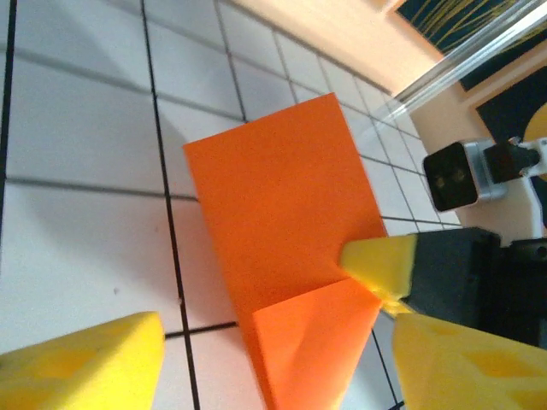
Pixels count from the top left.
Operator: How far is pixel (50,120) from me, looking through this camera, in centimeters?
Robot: 22.2
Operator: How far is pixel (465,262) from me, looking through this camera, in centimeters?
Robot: 17.2
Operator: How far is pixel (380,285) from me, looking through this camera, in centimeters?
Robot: 16.9
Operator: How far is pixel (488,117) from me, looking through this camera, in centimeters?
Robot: 68.2
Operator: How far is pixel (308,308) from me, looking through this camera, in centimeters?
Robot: 17.6
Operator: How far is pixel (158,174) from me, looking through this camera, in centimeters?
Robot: 25.8
